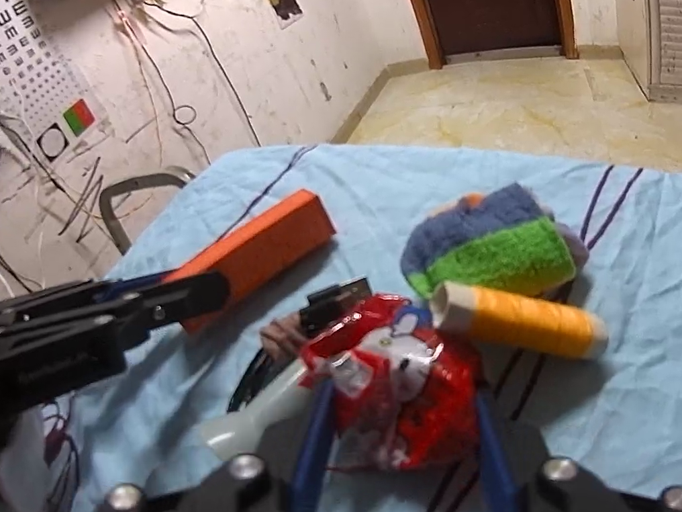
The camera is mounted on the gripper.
The estimated width of the yellow roll is 15 millimeters.
